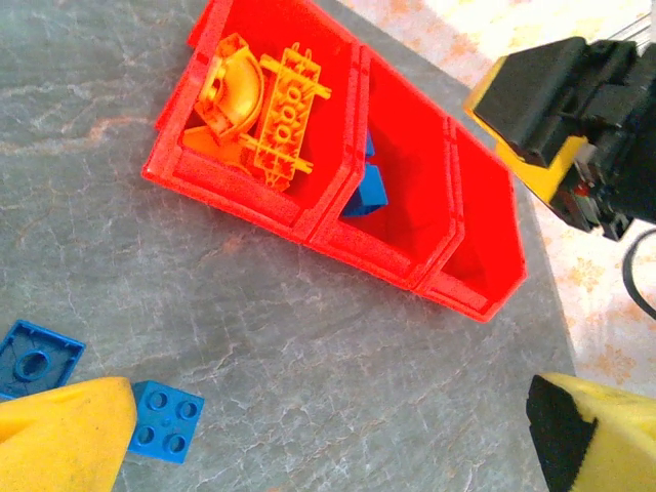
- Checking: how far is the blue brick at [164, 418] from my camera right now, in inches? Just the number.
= 7.7
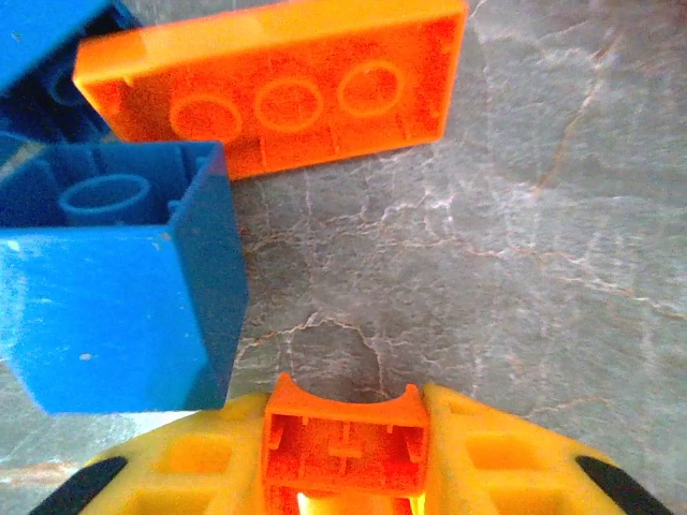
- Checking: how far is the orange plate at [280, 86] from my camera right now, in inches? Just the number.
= 3.0
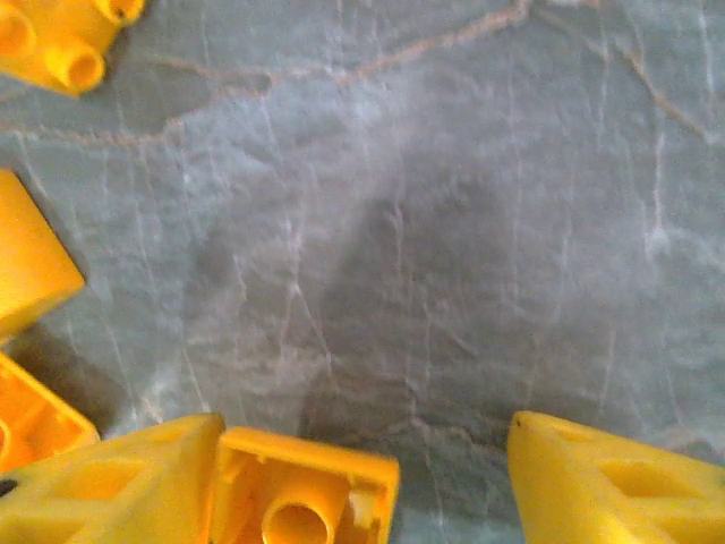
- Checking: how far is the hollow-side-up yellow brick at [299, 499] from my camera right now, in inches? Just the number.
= 3.2
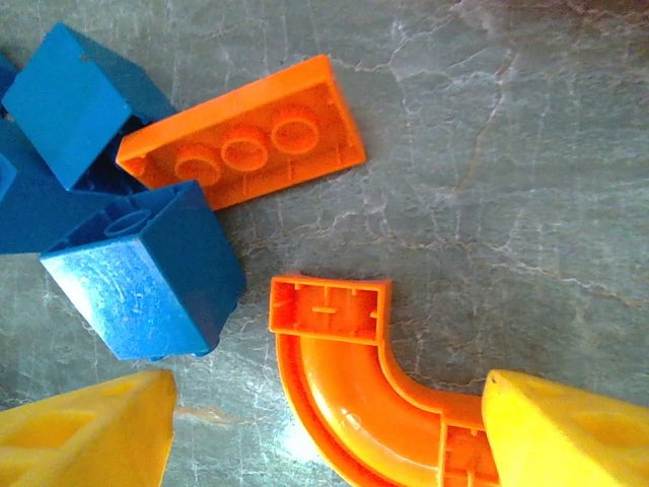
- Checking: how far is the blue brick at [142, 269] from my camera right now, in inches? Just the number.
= 3.7
